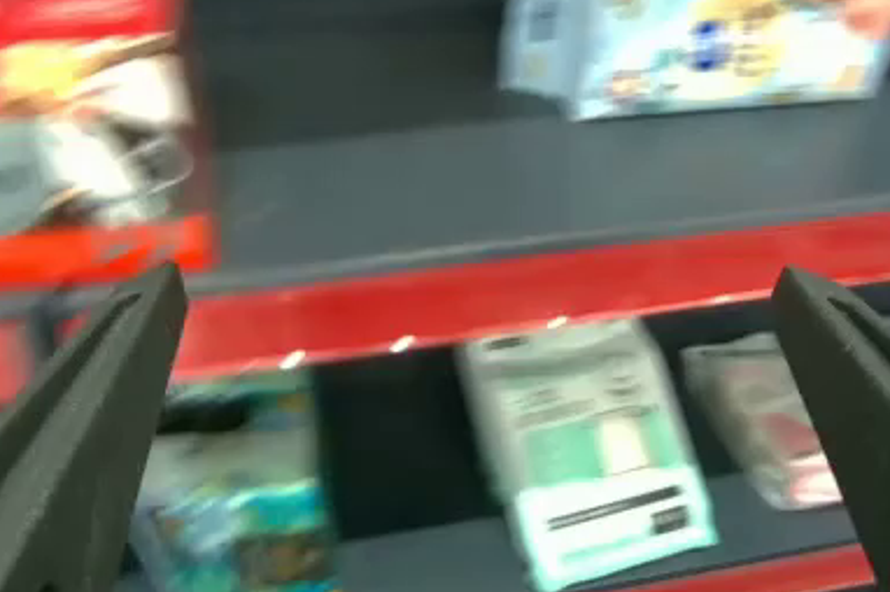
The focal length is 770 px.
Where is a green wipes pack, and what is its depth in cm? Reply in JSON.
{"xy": [583, 441], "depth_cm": 72.1}
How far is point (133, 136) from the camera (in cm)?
33.3
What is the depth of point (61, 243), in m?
0.364
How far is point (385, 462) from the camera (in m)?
0.815
